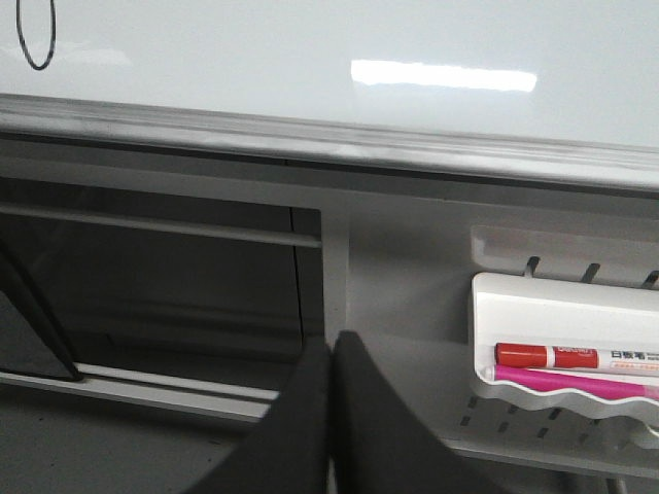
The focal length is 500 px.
**Question:** At which pixel can you see the white tray, and how far away, in inches?
**Answer:** (557, 309), 14.3 inches

**Question:** Work out how far point (590, 135) is from the camera's viewpoint. Report lengths in inches.
**Answer:** 9.6 inches

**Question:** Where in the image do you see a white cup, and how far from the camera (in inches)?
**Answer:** can't see any white cup

**Question:** What depth would a depth sensor at the camera report for point (140, 179)? Report lengths in inches.
**Answer:** 13.2 inches

